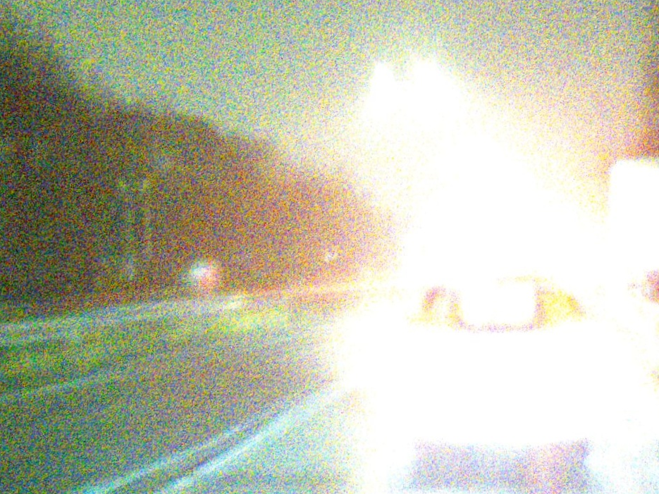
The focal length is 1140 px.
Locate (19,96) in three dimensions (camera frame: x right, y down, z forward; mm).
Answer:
(-11957, -5558, 45556)

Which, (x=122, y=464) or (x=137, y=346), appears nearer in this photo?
(x=122, y=464)

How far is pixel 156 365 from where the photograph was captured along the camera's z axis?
1846 cm

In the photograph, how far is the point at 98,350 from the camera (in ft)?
65.4

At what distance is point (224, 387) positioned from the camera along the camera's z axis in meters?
15.3

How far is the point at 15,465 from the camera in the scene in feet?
30.5

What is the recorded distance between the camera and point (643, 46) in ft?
127

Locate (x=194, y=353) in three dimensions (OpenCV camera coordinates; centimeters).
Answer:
(-253, 191, 2172)

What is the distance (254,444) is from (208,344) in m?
14.3

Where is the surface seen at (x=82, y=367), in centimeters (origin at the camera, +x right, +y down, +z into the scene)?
(-390, 183, 1850)

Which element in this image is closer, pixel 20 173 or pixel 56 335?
pixel 56 335

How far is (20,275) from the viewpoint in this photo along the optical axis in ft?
158

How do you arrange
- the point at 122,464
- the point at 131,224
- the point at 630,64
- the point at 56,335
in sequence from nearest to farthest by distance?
the point at 122,464, the point at 56,335, the point at 630,64, the point at 131,224

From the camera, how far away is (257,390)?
1459cm

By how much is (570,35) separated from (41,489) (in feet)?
111

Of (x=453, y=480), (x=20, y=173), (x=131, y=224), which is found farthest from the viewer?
(x=131, y=224)

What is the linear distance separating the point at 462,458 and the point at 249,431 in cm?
360

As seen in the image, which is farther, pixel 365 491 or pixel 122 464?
pixel 122 464

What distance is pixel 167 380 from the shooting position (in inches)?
626

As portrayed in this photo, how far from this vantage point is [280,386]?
1502cm

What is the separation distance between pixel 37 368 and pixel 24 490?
9574 millimetres

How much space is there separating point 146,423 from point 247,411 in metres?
1.05

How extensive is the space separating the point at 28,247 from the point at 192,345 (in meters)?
27.4
